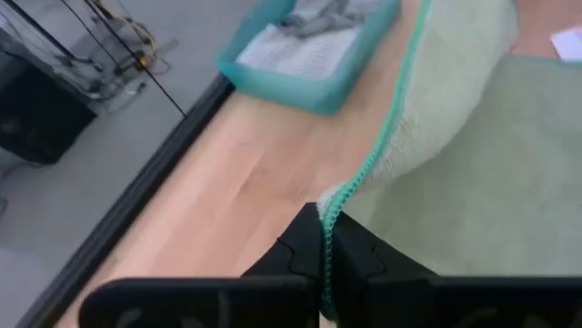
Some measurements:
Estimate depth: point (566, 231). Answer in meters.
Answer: It's 0.235m away.
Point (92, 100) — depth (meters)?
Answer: I'd estimate 2.237m.
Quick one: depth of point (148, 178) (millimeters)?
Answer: Its depth is about 387mm.
